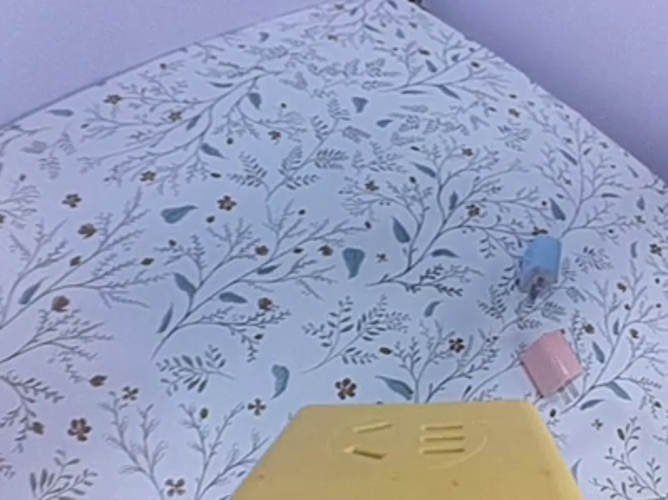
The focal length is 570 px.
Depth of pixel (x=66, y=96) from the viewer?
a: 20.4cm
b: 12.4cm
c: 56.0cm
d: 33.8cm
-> c
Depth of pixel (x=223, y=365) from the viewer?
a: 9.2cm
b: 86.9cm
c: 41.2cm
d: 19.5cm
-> c
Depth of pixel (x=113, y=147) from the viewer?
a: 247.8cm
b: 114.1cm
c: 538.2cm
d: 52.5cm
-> d
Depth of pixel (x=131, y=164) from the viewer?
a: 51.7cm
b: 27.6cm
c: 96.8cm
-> a
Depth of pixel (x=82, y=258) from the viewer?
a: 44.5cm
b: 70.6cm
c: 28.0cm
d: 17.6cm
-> a
